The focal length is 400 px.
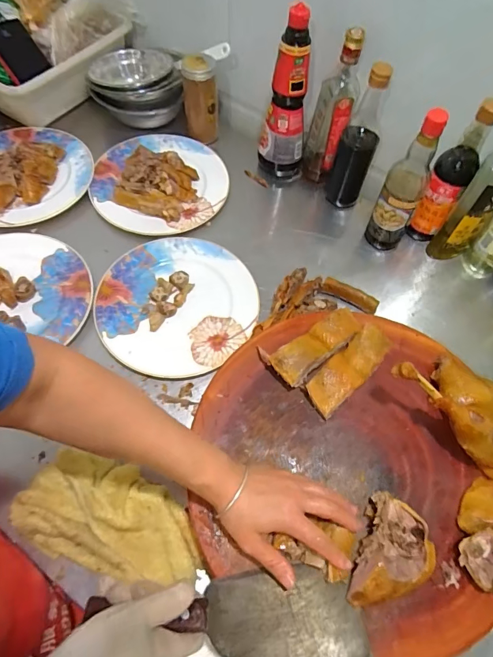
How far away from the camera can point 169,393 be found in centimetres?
58.3

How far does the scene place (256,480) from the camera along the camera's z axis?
1.350 feet

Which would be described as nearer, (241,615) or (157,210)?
(241,615)

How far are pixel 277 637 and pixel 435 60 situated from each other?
73.6 centimetres

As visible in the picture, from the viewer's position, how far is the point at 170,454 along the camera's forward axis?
1.225 ft

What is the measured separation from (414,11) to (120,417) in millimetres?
628

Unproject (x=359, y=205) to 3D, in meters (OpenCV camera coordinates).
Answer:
(0.227, -0.245, 0.796)

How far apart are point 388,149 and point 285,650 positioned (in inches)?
29.16

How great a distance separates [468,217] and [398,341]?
0.808 feet

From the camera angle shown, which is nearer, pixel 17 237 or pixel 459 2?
pixel 459 2

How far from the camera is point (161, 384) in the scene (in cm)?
58.7

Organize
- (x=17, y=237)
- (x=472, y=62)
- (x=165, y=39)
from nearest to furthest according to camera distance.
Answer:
(x=472, y=62) → (x=17, y=237) → (x=165, y=39)

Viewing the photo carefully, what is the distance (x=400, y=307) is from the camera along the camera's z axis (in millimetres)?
668

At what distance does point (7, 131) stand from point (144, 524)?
0.79 meters

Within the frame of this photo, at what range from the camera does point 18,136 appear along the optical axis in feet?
2.61

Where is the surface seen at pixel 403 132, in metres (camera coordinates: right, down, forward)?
(0.263, -0.326, 0.666)

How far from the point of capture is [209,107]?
0.78 m

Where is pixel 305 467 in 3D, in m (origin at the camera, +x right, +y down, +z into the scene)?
(0.071, 0.165, 0.463)

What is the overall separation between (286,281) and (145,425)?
376 millimetres

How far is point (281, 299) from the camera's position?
64.3 centimetres

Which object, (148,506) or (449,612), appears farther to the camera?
(148,506)

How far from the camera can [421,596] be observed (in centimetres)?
40.9

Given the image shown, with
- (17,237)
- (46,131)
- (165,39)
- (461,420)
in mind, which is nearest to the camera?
(461,420)
